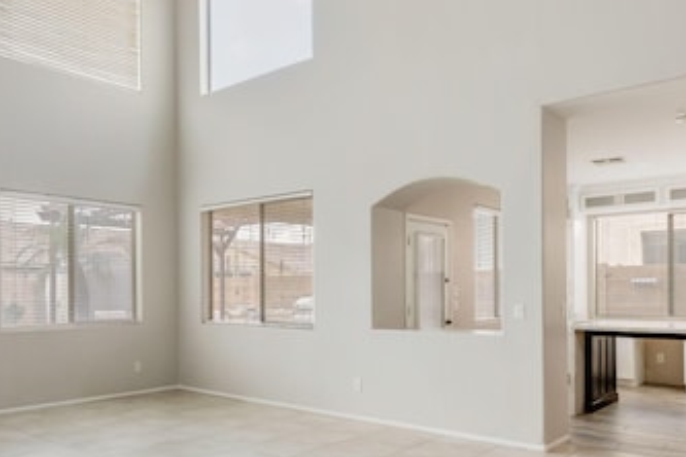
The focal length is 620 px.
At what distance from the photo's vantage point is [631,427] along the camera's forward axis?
6.16 meters

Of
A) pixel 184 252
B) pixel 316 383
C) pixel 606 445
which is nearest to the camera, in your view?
pixel 606 445

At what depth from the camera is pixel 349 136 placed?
21.0ft

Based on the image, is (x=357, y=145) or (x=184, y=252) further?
(x=184, y=252)

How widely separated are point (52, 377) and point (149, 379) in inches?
52.9

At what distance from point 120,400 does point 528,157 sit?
5.02 m

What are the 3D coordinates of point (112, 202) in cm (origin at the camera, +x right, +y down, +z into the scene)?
(-278, -31, 720)

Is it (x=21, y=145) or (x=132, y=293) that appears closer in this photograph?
(x=21, y=145)

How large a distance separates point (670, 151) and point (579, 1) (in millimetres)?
3081

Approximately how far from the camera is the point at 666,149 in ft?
24.3

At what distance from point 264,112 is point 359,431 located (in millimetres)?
3642

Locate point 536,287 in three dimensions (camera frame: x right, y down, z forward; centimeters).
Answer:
(150, 49, 522)

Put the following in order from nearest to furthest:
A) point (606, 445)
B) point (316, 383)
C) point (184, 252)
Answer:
point (606, 445) → point (316, 383) → point (184, 252)

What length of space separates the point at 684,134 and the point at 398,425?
3.95 metres

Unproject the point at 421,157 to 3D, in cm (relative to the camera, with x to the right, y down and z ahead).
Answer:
(67, -62, 593)

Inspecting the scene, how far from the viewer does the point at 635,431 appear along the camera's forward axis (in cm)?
598

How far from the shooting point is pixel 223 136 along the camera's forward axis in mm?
7507

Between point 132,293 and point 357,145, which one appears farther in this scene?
point 132,293

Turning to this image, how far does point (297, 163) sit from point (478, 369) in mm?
2854

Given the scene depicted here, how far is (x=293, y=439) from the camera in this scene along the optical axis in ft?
17.3

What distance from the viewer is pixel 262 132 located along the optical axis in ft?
23.4

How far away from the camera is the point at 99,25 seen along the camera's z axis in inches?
291

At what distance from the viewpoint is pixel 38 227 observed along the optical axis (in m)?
6.48
